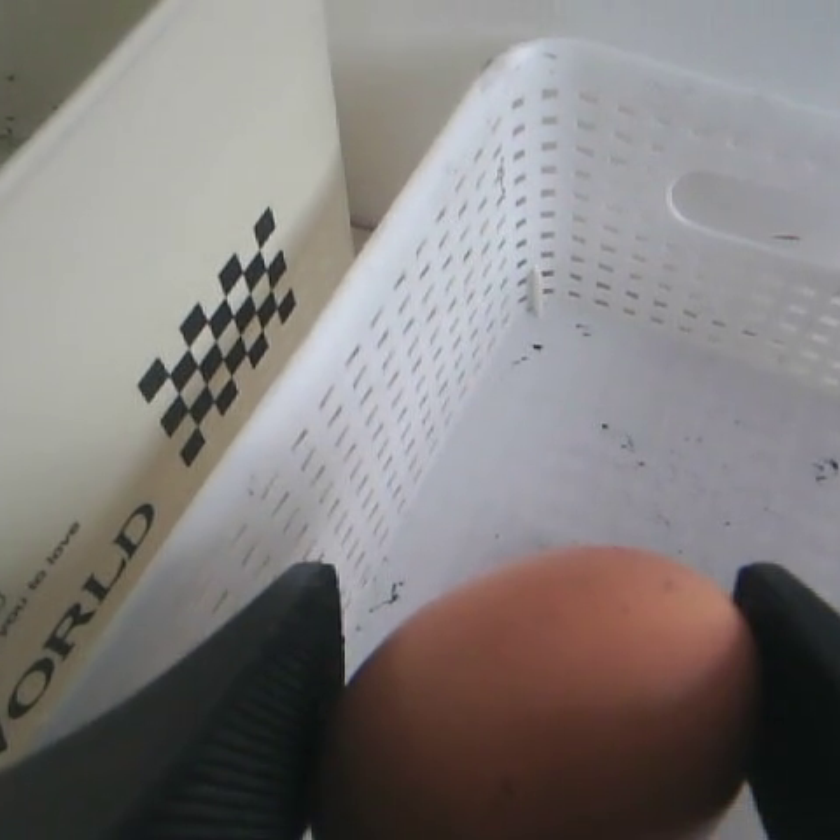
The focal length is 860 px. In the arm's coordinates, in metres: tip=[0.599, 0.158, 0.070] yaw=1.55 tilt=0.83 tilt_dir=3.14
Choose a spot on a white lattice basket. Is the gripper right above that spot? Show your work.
White lattice basket: pixel (763, 436)
Spot straight below the gripper: (543, 628)
Offset right in the image ≈ 0.063 m
Offset up in the image ≈ 0.073 m
Image right, in the arm's axes = (cos(yaw), sin(yaw)) = (cos(1.55), sin(1.55)) = (0.021, 1.000)
Image up, in the arm's axes = (-sin(yaw), cos(yaw)) = (-1.000, 0.021)
Move = offset right × image right + offset up × image up = 0.063 × (0.021, 1.000) + 0.073 × (-1.000, 0.021) = (-0.072, 0.065) m
Goal = tip + move = (0.599, 0.158) + (-0.072, 0.065) = (0.527, 0.223) m
Distance to move = √((-0.072)² + 0.065²) = 0.097 m
Lined up (within 0.02 m)? 0.097 ≥ 0.02, so no
